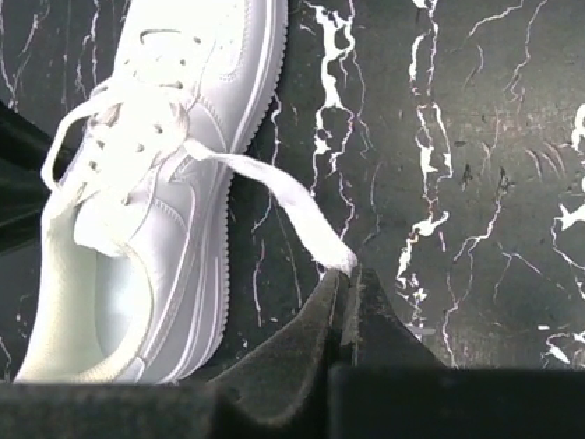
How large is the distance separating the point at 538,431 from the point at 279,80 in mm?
364

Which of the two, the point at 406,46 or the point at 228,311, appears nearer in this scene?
the point at 406,46

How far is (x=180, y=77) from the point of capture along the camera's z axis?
319 mm

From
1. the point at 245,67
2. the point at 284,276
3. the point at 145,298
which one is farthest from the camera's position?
the point at 284,276

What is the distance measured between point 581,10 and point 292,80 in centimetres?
17.3

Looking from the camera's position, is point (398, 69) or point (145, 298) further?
point (398, 69)

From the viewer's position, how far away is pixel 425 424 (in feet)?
0.102

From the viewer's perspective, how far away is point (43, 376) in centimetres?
32.5

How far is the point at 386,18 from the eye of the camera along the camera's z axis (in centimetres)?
35.3

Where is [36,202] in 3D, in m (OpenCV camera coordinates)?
(-0.143, -0.010, 0.367)

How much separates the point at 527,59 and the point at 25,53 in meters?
0.343

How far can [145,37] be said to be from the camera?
0.334m

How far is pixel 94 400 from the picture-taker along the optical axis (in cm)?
3.5

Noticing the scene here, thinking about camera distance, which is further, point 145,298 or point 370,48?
point 370,48

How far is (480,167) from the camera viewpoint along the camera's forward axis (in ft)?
1.096

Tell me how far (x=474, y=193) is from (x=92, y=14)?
0.933 feet

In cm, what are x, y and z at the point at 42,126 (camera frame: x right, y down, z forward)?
(-17.2, -6.5, 45.0)

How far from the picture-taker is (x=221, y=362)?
400 mm

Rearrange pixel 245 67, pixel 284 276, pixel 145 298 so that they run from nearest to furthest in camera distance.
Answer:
pixel 145 298 < pixel 245 67 < pixel 284 276

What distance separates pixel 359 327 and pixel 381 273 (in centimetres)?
26.2

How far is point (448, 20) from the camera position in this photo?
339mm

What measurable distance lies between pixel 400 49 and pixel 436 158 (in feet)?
0.224

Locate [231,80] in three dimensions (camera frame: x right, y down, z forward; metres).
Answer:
(-0.032, -0.075, 0.334)
